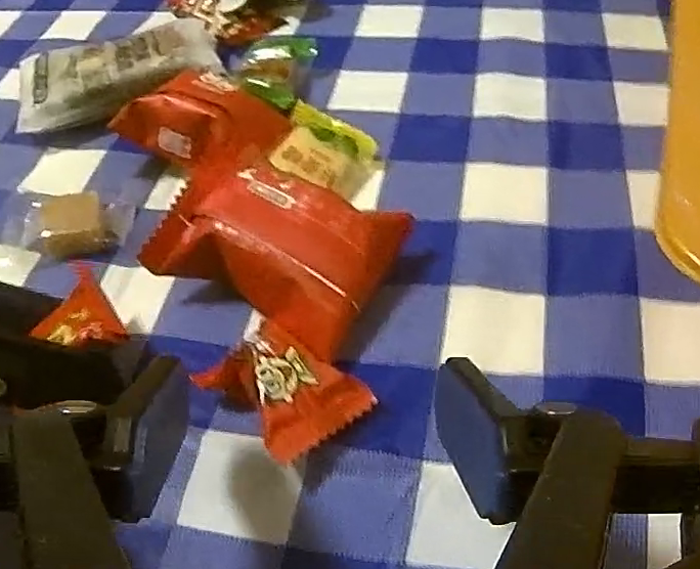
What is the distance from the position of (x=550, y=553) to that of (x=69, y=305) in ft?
0.535

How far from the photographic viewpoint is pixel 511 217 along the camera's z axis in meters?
0.233

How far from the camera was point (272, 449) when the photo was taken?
0.176m

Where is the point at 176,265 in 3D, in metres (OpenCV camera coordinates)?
(-0.048, -0.005, 0.209)

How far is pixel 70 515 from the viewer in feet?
0.233

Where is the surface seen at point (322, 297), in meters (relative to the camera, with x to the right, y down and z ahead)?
(-0.007, 0.003, 0.198)

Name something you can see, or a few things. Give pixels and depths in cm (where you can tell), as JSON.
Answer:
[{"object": "clear-wrapped brown square", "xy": [68, 222]}, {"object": "yellow-green sweet", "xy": [323, 147], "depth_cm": 24.5}, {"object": "grey bar", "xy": [108, 74], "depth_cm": 28.1}, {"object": "large red packet", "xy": [288, 245], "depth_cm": 20.0}]

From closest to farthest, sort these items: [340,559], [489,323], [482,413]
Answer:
[482,413], [340,559], [489,323]

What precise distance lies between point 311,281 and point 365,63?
0.137 metres

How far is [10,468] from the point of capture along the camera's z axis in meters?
0.082

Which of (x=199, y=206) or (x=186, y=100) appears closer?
(x=199, y=206)

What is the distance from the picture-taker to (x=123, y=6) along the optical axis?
36.6 cm

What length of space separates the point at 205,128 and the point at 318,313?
8.6cm

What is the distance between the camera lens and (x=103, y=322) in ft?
0.643

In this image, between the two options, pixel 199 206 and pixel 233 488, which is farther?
pixel 199 206

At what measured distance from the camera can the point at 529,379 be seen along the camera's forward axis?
193 millimetres

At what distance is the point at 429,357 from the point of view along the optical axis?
0.660 feet

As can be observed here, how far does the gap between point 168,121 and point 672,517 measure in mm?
198
